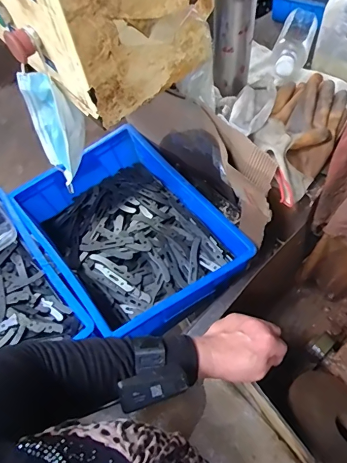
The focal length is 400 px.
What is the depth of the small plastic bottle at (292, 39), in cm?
75.6
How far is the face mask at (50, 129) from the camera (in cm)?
58.7
